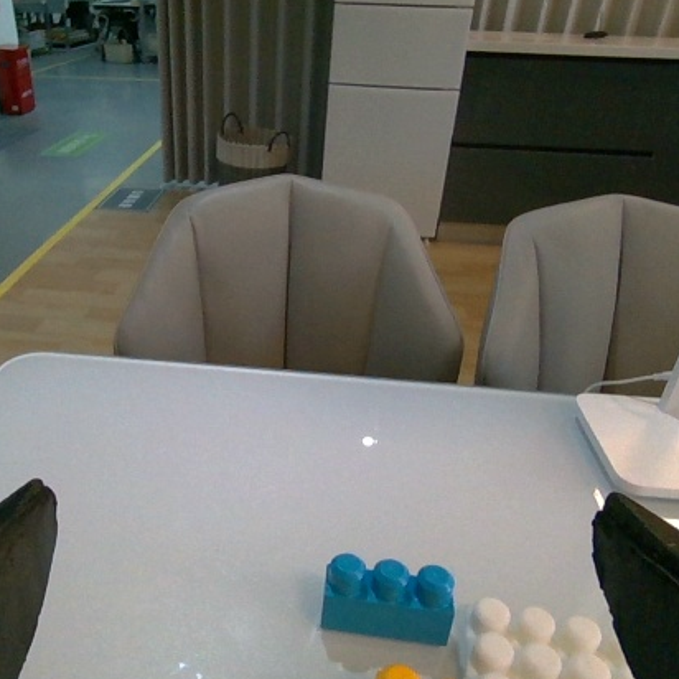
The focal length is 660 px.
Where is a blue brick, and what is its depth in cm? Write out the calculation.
Position in the image: (384, 600)
Edge pixels: (325, 590), (453, 607)
Size in the image = √((453 − 325)² + (607 − 590)²) = 129 px
Real size ≈ 9.2 cm
Depth = focal length × real size ÷ size in the image = 660 × 9.2 ÷ 129 = 47.1 cm
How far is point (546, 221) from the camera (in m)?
0.89
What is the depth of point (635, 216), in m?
0.89
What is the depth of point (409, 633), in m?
0.49
